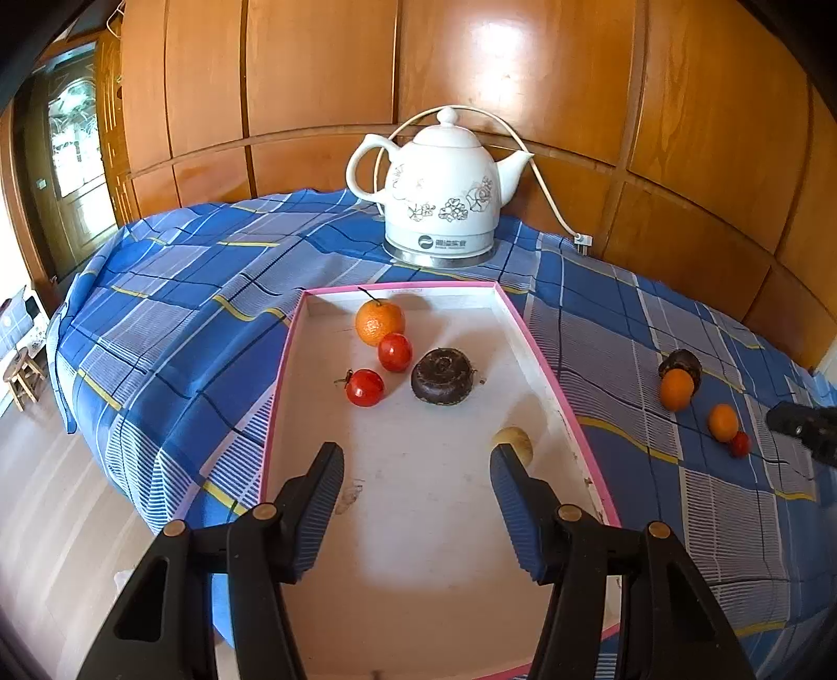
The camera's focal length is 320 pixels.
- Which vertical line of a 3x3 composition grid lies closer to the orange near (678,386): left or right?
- Right.
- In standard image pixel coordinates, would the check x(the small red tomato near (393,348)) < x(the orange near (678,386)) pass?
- Yes.
